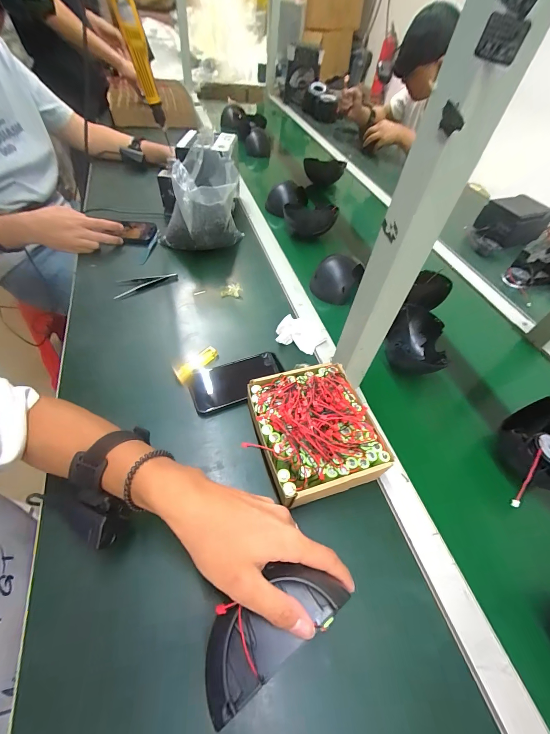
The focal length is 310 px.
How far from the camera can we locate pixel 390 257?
0.315 metres

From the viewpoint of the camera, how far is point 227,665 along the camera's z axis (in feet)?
0.739

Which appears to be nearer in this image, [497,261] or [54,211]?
[54,211]

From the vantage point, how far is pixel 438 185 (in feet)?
0.851

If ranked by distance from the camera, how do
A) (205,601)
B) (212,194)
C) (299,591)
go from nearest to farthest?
(299,591), (205,601), (212,194)

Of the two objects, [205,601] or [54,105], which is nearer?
[205,601]

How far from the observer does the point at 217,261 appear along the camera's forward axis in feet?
2.257

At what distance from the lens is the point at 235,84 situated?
1876 mm

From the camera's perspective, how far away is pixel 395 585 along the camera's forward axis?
1.098 ft

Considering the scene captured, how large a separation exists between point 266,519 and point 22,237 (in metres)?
0.744

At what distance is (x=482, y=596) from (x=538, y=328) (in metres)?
0.481

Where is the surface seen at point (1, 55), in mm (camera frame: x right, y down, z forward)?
(-696, -792, 787)

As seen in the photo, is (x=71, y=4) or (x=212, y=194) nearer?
(x=212, y=194)

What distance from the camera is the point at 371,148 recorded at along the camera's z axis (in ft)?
4.057

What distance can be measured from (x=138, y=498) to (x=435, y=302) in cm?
59.2

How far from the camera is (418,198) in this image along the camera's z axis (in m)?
0.266

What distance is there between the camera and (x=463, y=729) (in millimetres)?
273

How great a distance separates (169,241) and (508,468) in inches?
29.09

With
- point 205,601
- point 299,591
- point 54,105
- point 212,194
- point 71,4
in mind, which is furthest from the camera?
point 71,4

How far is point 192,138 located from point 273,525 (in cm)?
83.9

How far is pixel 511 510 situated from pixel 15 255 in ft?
4.061

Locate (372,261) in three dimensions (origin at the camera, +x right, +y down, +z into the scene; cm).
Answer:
(10.6, -11.6, 33.8)

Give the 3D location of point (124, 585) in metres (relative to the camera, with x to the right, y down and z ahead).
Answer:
(-0.152, 0.220, 0.311)
